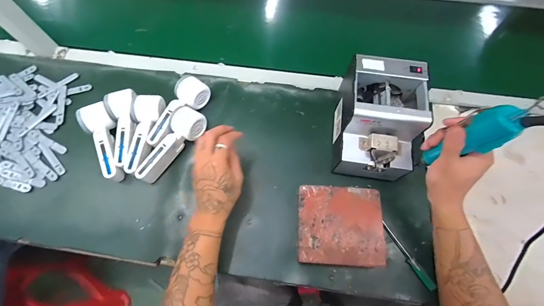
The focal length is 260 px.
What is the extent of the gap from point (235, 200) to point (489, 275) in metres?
0.397

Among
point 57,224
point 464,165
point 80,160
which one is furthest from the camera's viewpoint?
point 80,160

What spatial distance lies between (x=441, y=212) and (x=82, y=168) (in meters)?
0.664

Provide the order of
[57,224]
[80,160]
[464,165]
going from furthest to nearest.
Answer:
[80,160]
[57,224]
[464,165]

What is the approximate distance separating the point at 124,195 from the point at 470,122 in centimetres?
58.5

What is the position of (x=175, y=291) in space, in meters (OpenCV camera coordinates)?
(-0.138, 0.197, 0.376)

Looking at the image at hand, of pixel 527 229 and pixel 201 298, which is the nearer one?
pixel 201 298

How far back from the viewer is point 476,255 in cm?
41.2

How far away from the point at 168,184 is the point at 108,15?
723mm

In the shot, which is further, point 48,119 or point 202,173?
point 48,119

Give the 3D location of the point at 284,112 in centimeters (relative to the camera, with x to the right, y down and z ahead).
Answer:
(2.7, -9.0, 57.9)

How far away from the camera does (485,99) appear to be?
1.979 ft

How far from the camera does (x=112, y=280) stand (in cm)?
105.4

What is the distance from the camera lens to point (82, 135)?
0.555 m

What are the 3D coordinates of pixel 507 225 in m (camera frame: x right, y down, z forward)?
(0.443, 0.137, 0.505)

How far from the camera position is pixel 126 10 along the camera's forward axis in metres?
0.891

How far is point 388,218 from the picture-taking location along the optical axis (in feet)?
1.713

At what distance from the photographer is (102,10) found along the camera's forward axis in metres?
0.856

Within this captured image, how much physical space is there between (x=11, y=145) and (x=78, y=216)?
23.4 centimetres

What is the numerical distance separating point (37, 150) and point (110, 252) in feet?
0.914

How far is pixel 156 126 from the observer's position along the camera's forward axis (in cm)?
52.4

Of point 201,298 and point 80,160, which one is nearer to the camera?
point 201,298

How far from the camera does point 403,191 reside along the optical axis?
52.0 cm
